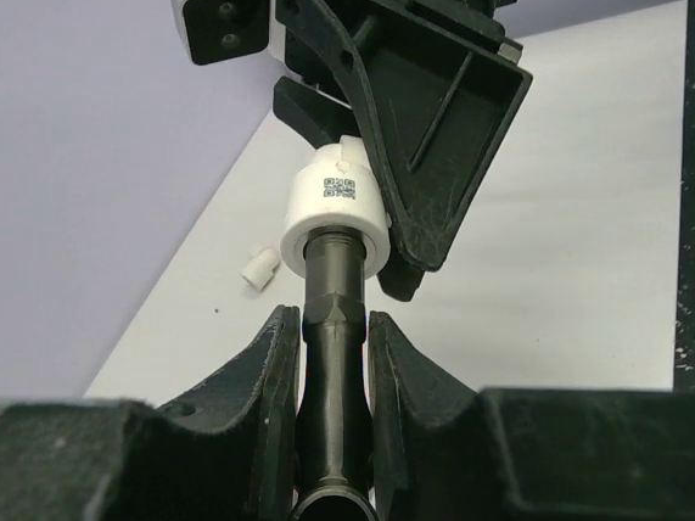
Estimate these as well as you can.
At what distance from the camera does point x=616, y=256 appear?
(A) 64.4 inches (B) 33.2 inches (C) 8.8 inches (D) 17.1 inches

(D) 17.1 inches

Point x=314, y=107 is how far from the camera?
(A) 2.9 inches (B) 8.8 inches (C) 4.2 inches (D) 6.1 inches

(B) 8.8 inches

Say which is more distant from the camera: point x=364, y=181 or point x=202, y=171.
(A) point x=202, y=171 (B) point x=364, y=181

(A) point x=202, y=171

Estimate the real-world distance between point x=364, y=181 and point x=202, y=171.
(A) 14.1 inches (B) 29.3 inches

(B) 29.3 inches

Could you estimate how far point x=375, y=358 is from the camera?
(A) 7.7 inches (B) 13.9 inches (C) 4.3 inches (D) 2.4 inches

(C) 4.3 inches

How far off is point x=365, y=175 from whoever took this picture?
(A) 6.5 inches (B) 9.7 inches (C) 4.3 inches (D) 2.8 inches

(A) 6.5 inches

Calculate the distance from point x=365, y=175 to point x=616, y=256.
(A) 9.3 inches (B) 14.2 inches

(B) 14.2 inches

